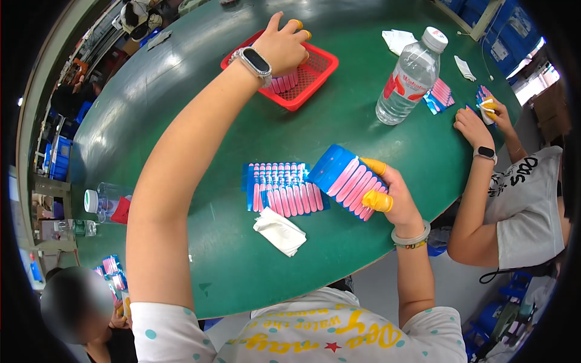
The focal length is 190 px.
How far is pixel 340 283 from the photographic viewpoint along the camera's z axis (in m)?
0.402

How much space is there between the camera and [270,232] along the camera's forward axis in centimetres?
31.1

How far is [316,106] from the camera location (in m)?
0.359

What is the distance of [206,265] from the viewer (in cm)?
33.0

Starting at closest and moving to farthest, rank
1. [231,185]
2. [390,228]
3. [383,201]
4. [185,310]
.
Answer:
[185,310] < [383,201] < [390,228] < [231,185]

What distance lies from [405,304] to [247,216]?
14.43 inches

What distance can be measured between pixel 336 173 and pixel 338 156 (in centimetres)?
2.2

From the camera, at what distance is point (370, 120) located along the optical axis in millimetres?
343

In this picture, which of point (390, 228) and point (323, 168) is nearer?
point (323, 168)

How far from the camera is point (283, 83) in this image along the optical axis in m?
0.343

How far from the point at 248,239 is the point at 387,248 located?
26.3cm

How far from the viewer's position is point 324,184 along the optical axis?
0.712 ft

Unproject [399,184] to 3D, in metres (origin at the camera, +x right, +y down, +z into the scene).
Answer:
(0.145, 0.012, 0.227)

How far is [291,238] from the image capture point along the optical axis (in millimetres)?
306

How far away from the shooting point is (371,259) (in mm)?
300

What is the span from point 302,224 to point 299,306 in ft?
0.546

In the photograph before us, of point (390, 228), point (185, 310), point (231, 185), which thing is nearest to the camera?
point (185, 310)

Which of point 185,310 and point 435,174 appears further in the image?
point 435,174

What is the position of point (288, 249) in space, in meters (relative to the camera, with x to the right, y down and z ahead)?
(-0.009, 0.127, 0.306)

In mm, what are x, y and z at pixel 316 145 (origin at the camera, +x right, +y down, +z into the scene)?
(43, -58, 345)

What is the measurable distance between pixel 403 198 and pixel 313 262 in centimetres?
19.3

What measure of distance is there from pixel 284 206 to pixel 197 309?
33.9cm
